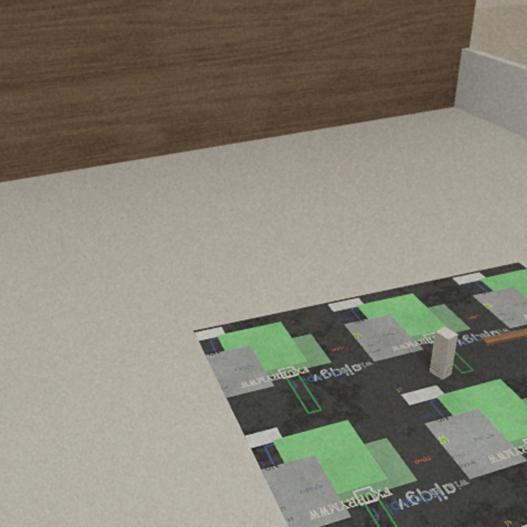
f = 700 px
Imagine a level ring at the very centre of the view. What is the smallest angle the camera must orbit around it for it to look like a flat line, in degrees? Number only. 30
